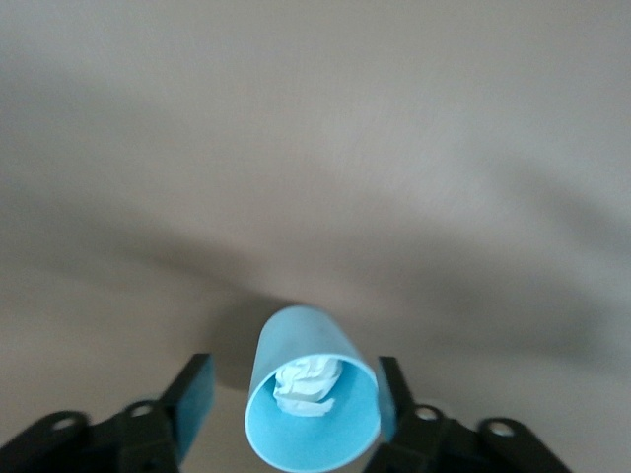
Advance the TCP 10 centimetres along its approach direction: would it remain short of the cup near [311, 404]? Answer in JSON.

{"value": false}

